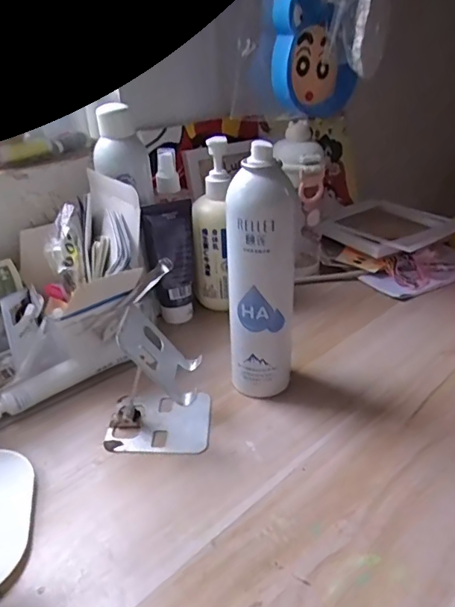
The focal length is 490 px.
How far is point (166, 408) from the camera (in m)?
0.380
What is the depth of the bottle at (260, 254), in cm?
43.0
